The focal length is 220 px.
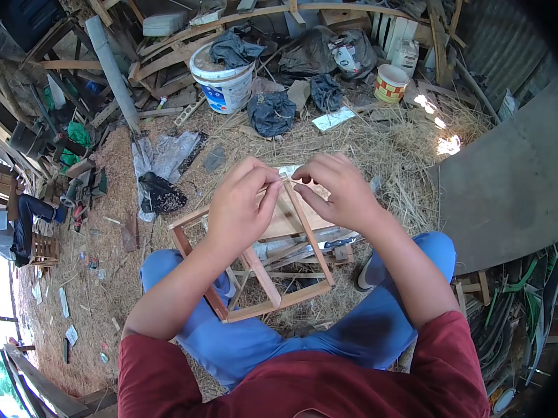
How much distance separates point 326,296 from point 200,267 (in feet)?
2.198

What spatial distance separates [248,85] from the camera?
0.937 metres

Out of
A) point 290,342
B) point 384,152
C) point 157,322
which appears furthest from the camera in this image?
point 384,152

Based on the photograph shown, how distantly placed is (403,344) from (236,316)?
1.184 ft

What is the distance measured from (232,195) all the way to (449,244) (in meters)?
0.439

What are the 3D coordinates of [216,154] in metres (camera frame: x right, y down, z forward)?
(-0.308, -0.273, 1.018)

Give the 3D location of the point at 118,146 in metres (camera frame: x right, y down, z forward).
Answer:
(-0.949, -0.381, 0.978)

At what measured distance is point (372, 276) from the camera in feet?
2.250

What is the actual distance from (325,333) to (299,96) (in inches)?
41.80

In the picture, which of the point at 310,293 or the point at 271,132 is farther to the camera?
the point at 271,132

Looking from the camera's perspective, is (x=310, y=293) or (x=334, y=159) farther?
(x=310, y=293)

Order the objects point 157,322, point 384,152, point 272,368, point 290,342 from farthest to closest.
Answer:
point 384,152 > point 290,342 > point 272,368 > point 157,322

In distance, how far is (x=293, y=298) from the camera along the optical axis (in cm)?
35.7

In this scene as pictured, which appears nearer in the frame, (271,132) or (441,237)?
(441,237)

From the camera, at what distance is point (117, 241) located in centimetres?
93.8

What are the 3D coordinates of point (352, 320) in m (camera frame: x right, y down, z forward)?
(0.171, 0.252, 0.421)

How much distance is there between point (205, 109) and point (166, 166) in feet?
1.383

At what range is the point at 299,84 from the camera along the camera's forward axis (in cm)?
103.0

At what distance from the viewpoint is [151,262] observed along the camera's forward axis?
35.8 cm

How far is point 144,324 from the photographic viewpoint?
0.258 meters

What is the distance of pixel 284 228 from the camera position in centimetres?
64.7

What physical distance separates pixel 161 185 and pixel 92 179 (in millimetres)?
522

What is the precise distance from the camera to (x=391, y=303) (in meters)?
0.365
